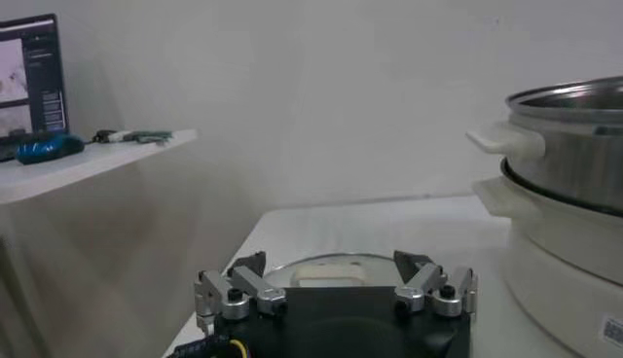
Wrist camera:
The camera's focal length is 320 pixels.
Prompt: cover visible?
Response: Yep

Prompt: At which pixel can you see the steamer, and how far away, in mm?
Response: (574, 156), 236mm

